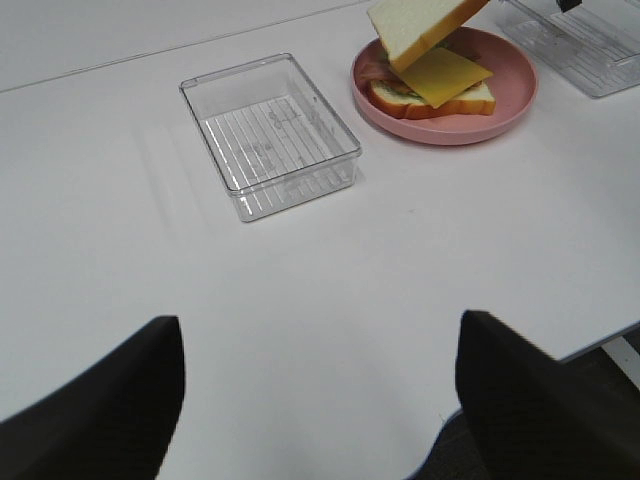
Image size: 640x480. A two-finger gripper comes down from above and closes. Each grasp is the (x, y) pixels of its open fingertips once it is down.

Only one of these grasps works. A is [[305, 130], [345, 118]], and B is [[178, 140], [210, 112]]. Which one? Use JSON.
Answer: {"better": "A", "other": "off_balance"}

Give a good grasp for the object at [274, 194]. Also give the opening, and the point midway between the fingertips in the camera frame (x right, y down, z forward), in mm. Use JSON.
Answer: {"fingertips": [[300, 127], [344, 114]], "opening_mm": 52, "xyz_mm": [5, -106, 538]}

